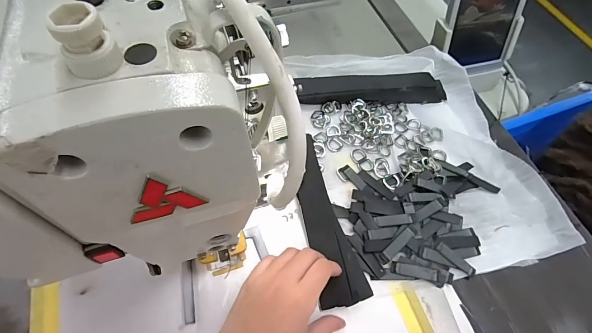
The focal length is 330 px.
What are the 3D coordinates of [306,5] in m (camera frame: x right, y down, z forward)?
(0.018, -0.258, 0.538)

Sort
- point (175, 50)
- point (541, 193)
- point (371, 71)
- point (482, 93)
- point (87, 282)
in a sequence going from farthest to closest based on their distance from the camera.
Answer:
point (482, 93) → point (371, 71) → point (541, 193) → point (87, 282) → point (175, 50)

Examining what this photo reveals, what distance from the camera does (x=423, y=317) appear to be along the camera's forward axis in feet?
1.09

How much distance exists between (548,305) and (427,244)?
134 mm

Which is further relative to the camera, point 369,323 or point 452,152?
point 452,152

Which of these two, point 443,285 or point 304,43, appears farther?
point 304,43

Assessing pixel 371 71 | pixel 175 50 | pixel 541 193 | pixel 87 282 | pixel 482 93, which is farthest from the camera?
pixel 482 93

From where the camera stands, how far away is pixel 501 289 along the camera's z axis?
0.36 m

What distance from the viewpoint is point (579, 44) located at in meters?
1.90

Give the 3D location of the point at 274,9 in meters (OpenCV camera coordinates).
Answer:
(-0.034, -0.248, 0.526)

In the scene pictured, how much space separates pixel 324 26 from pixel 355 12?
0.223ft

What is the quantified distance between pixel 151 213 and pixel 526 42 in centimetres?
235.4

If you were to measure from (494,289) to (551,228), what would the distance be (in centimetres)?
9.8

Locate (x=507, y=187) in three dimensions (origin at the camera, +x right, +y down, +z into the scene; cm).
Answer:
(25.0, 2.5, 39.6)

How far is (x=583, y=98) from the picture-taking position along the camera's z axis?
59.7cm

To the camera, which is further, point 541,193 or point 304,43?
point 304,43

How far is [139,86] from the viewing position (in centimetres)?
13.1

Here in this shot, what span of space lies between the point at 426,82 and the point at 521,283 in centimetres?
28.3

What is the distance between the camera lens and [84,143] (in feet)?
0.41

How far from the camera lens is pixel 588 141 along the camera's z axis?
20.56 inches

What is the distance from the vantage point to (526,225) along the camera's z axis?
375 mm

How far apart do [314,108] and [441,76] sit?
0.20 metres

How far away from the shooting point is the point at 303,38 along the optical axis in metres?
0.54
